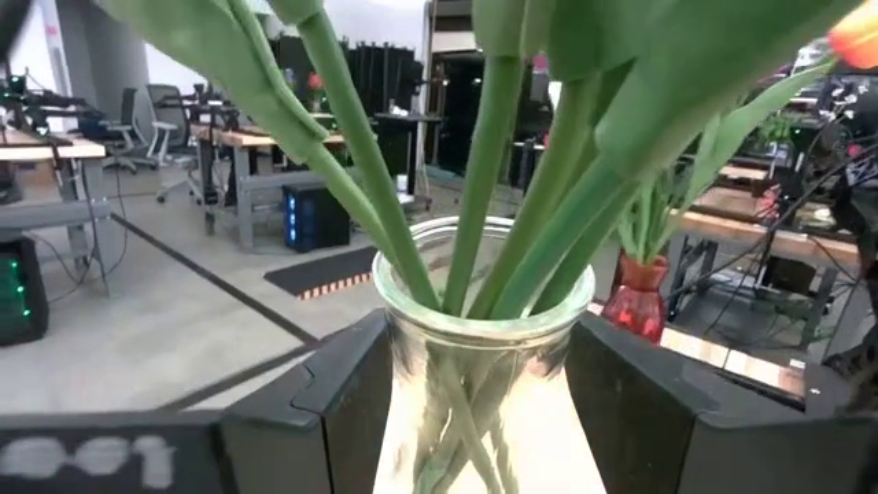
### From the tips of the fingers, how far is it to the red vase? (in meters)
0.268m away.

